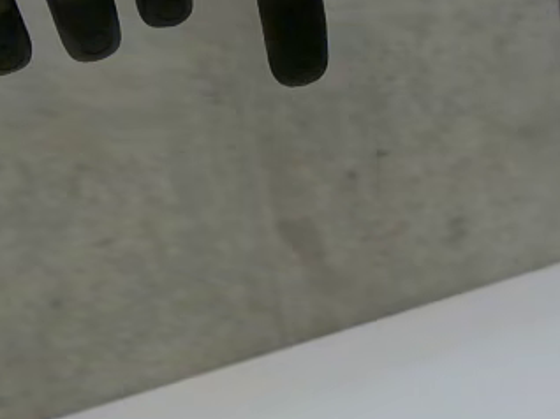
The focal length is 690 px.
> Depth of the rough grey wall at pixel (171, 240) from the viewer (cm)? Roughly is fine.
Roughly 65 cm.
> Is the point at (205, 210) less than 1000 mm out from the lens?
yes
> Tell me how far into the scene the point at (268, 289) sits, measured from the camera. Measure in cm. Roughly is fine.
It's roughly 68 cm from the lens.
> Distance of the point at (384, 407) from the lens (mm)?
462 mm.
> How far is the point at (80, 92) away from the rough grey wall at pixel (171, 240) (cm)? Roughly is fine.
roughly 15 cm
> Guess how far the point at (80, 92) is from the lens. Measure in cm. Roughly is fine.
It's 62 cm away.
